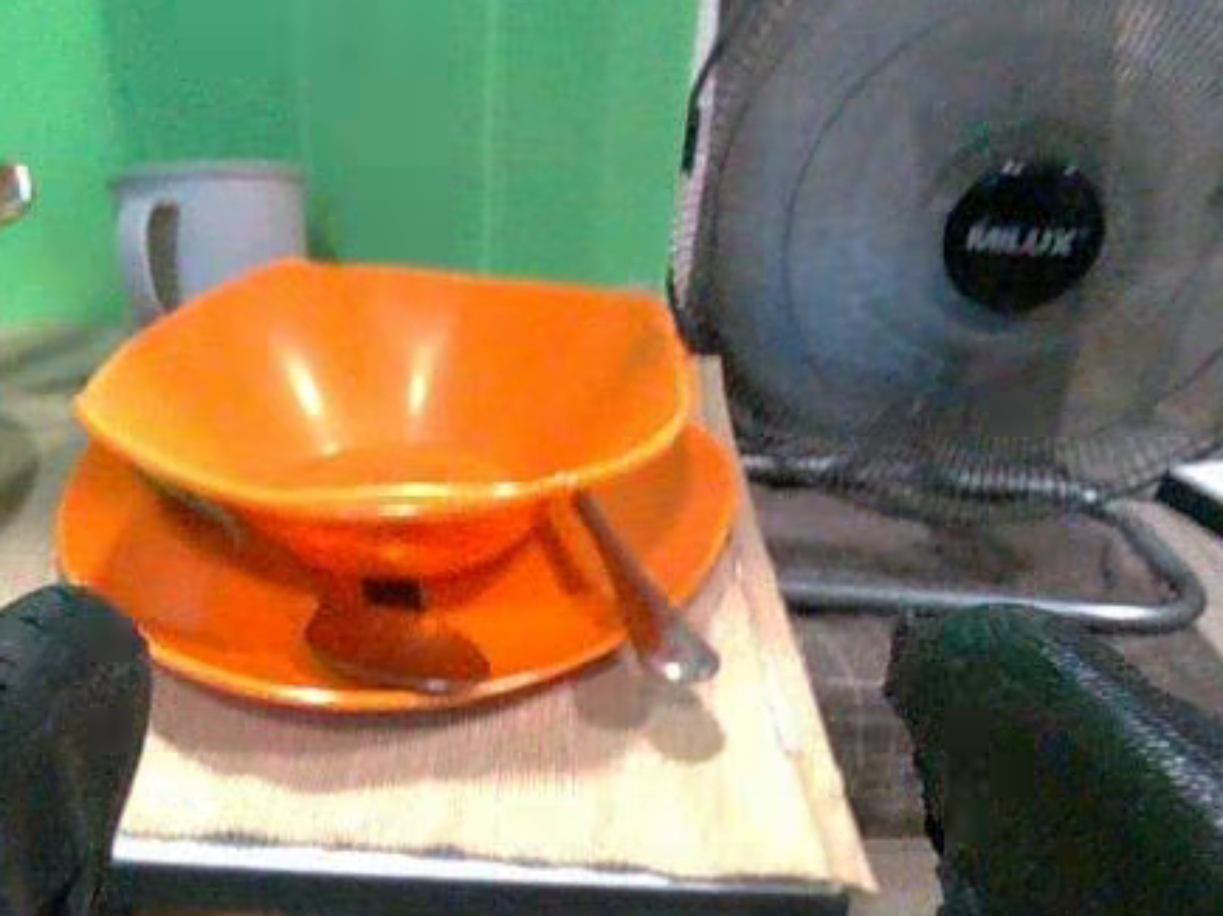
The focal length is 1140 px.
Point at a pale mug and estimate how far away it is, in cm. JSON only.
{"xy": [195, 221], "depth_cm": 43.8}
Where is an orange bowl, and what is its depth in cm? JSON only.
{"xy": [387, 418], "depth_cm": 42.2}
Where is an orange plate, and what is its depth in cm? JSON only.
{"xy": [218, 601], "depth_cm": 33.1}
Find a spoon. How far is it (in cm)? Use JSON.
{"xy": [663, 641], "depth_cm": 30.3}
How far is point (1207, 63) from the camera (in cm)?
67.5
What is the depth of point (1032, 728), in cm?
8.0
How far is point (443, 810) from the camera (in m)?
0.266
